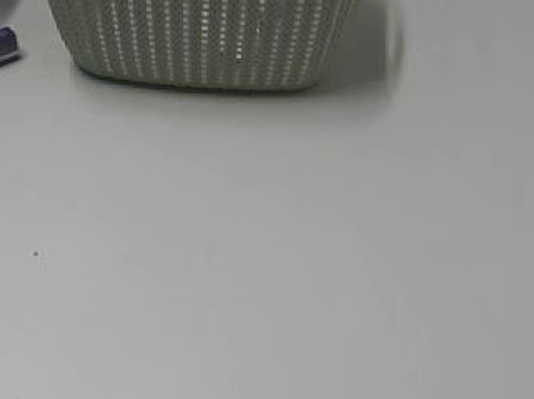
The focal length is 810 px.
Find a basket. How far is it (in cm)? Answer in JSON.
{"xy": [247, 19], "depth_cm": 48.2}
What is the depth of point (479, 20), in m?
0.586
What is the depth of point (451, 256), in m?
0.448
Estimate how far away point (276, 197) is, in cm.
47.8
